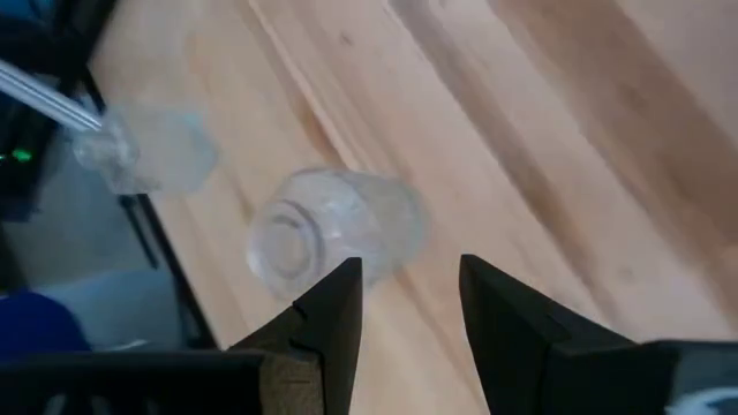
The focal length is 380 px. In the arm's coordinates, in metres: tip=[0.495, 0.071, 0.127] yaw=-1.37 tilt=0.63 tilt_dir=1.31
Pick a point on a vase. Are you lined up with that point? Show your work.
Vase: at (334, 231)
Spot straight below the gripper: (514, 223)
Offset right in the picture ≈ -0.057 m
Offset up in the picture ≈ 0.002 m
Picture right, in the arm's axes = (cos(yaw), sin(yaw)) = (cos(-1.37), sin(-1.37)) = (0.199, -0.980)
Picture up, in the arm's axes = (-sin(yaw), cos(yaw)) = (0.980, 0.199)
Move = offset right × picture right + offset up × picture up = -0.057 × (0.199, -0.980) + 0.002 × (0.980, 0.199) = (-0.009, 0.056) m
Target = tip + move = (0.495, 0.071) + (-0.009, 0.056) = (0.486, 0.127) m
Distance to move = √((-0.009)² + 0.056²) = 0.057 m
Lined up (within 0.02 m)? 0.057 ≥ 0.02, so no
